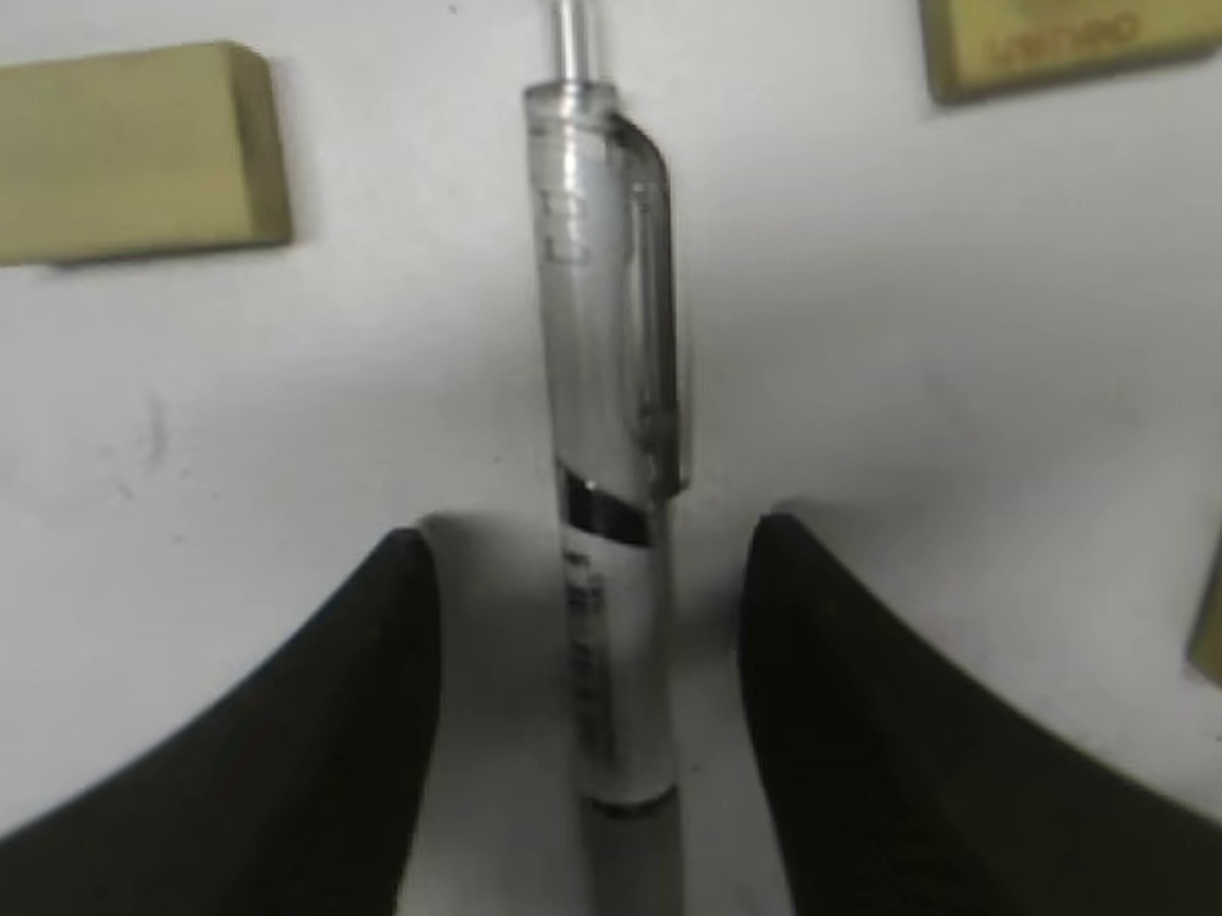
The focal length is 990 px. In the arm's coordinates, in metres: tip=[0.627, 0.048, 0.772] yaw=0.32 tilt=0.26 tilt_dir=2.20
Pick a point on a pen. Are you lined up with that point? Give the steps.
Pen: pixel (613, 455)
Where the gripper would land: (594, 603)
Offset right in the picture ≈ 0.002 m
Offset up in the picture ≈ 0.020 m
Picture right, in the arm's axes = (cos(yaw), sin(yaw)) = (cos(0.32), sin(0.32)) = (0.949, 0.315)
Picture up, in the arm's axes = (-sin(yaw), cos(yaw)) = (-0.315, 0.949)
Move = offset right × picture right + offset up × picture up = 0.002 × (0.949, 0.315) + 0.020 × (-0.315, 0.949) = (-0.004, 0.020) m
New position = tip + move = (0.627, 0.048) + (-0.004, 0.020) = (0.623, 0.068) m
Length of the move = √((-0.004)² + 0.020²) = 0.02040 m
Lined up (within 0.02 m)? 0.02040 ≥ 0.02, so no
